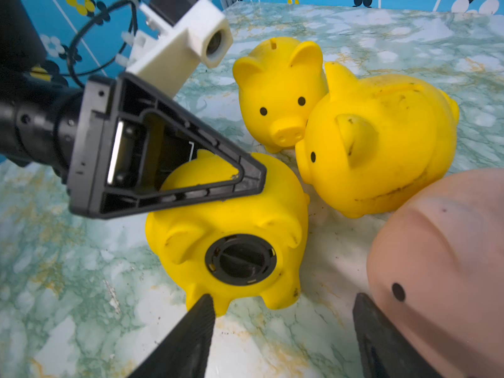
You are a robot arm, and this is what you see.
horizontal and vertical end effector correction for the scuffed piggy bank near [383, 140]: right: 66 mm; up: 51 mm
distance from fingertips to the black round belly plug near [240, 263]: 43 mm
alignment offset from the gripper axis to the pink piggy bank near [468, 262]: right: 72 mm; up: 27 mm
required lateral move for the tipped piggy bank near [226, 226]: left
